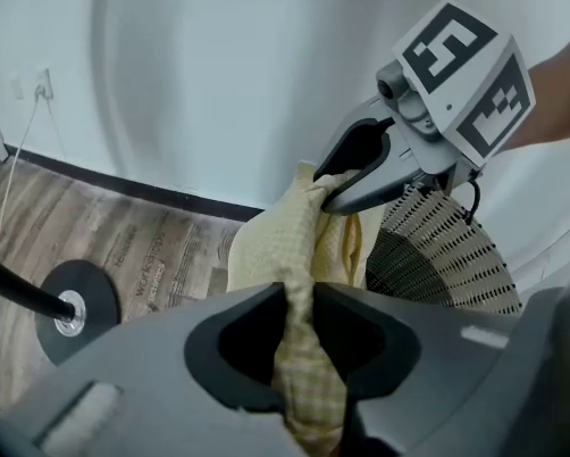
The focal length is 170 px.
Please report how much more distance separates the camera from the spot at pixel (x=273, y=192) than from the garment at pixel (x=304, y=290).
13.4 inches
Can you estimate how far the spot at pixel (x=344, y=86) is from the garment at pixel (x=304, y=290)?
12.9 inches
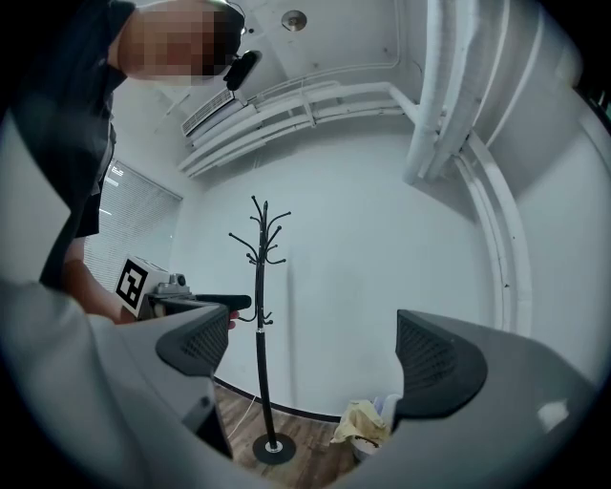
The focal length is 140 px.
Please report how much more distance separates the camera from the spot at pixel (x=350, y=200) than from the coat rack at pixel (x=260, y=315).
18.1 inches
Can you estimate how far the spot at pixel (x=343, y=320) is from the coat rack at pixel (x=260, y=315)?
23.0 inches
